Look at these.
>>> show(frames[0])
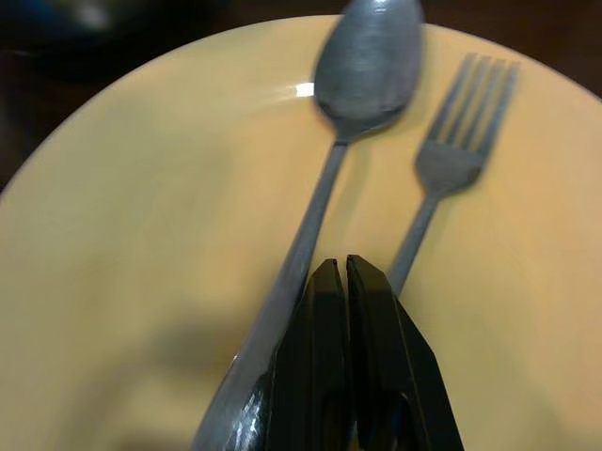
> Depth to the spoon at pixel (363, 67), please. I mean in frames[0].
Depth: 4.7 inches.
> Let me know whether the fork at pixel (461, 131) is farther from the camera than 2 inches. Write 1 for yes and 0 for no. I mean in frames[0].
1
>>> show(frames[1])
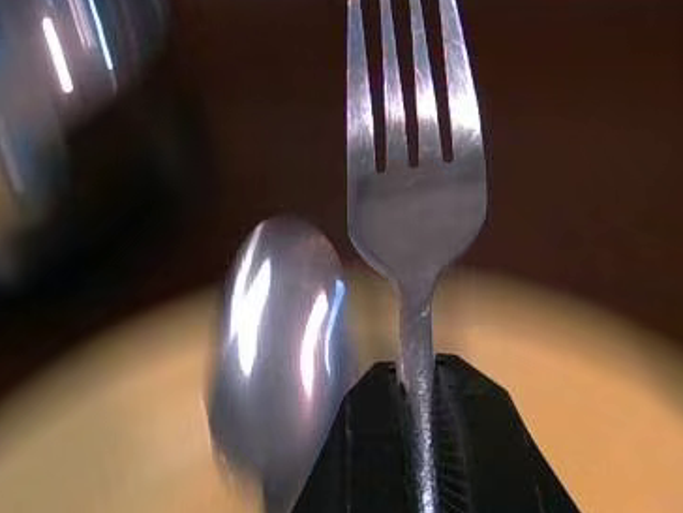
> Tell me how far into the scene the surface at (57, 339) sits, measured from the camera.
The depth is 8.7 inches.
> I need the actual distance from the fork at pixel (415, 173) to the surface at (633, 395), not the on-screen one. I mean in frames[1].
That's roughly 3.3 inches.
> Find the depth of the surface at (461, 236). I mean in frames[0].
Depth: 4.7 inches.
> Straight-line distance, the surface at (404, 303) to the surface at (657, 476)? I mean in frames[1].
That's roughly 3.4 inches.
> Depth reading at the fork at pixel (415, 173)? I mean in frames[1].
The fork at pixel (415, 173) sits about 5.1 inches away.
